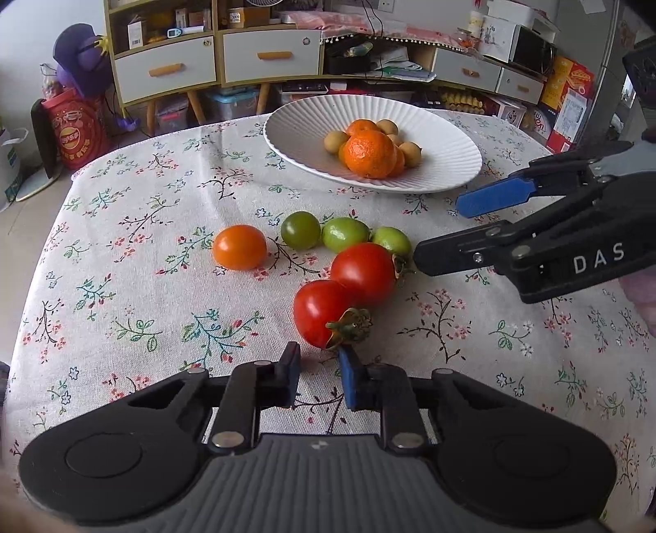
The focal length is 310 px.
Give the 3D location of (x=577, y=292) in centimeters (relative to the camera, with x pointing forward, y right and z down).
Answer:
(20.6, 23.9, 1.1)

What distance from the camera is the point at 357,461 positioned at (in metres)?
0.051

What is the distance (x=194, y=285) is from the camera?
0.193 m

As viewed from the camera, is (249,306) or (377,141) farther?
(377,141)

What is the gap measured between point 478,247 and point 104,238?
0.274m

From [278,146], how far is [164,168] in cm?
14.4

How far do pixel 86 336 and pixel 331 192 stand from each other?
22.5 centimetres

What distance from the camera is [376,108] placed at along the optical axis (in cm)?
32.2

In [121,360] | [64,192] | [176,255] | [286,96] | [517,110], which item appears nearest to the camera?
[121,360]

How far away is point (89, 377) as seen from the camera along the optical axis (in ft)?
0.471

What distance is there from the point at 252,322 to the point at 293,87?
1174 millimetres

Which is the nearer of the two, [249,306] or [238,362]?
[238,362]

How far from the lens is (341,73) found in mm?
1008

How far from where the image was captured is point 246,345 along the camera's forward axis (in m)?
0.169

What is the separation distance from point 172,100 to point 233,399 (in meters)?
1.234

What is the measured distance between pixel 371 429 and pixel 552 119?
2.240 meters

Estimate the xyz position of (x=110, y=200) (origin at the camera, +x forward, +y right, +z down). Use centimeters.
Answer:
(25.0, -21.2, -8.2)

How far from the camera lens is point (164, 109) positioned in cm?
93.1

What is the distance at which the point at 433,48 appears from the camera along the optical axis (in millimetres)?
988

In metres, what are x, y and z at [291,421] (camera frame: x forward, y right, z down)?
(0.143, -0.014, 0.072)

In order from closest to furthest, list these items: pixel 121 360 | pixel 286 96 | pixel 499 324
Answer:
pixel 121 360 < pixel 499 324 < pixel 286 96

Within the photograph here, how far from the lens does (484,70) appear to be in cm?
110.9

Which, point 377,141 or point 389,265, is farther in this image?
point 377,141
